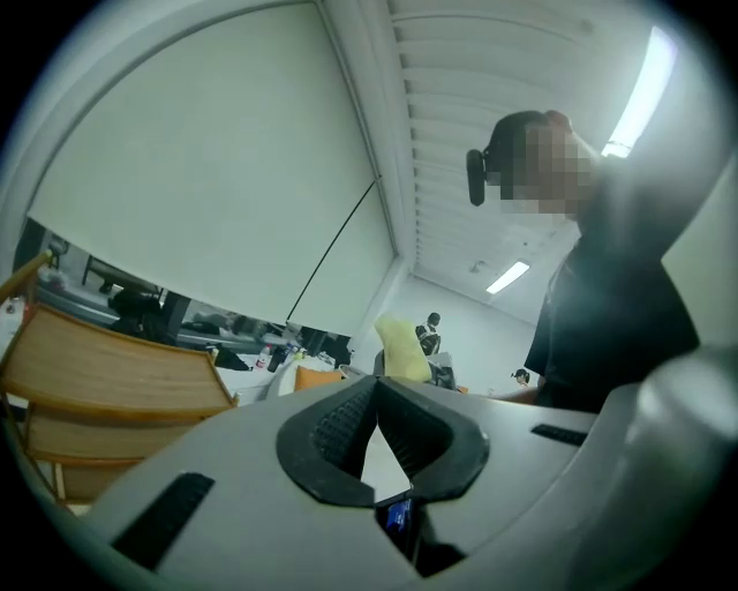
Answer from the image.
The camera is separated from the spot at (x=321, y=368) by 176.1 centimetres.
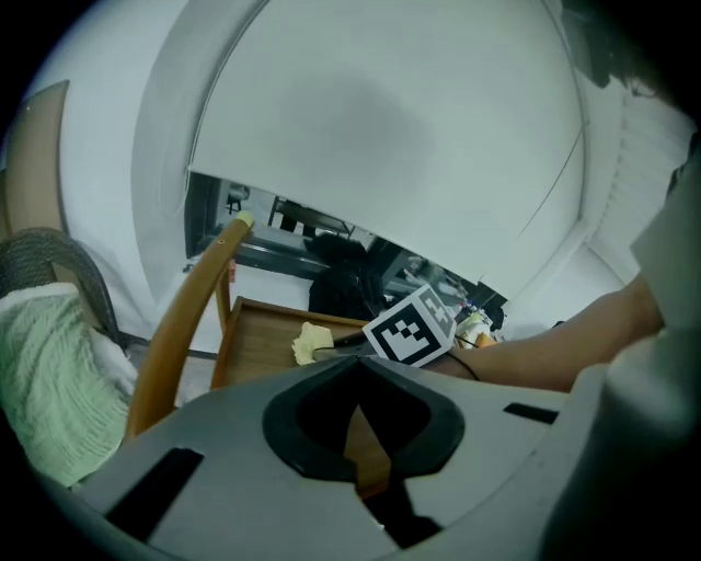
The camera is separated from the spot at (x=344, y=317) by 67.0 centimetres.
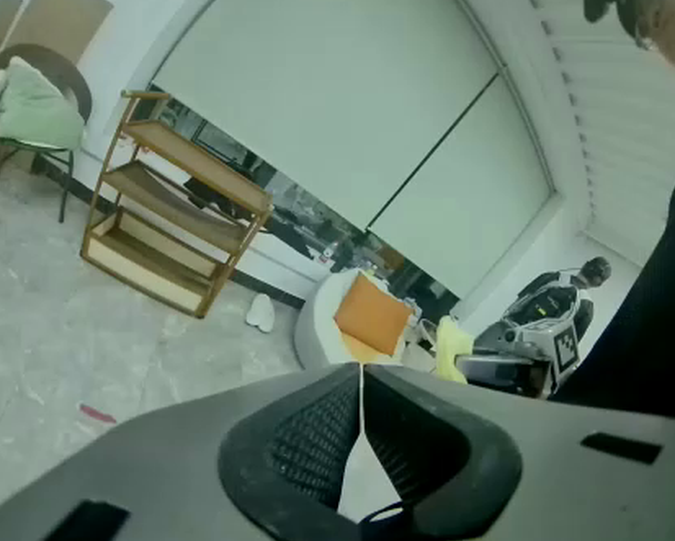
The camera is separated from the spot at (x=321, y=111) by 131.7 centimetres.
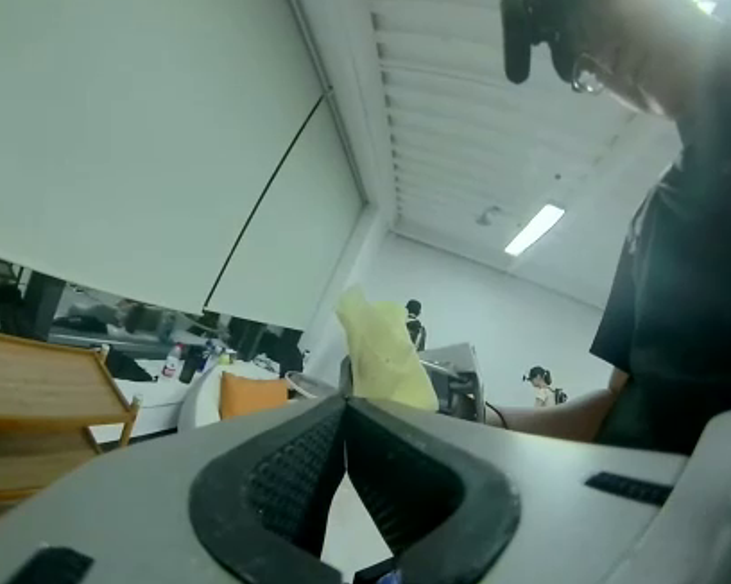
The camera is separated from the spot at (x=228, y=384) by 127.4 centimetres.
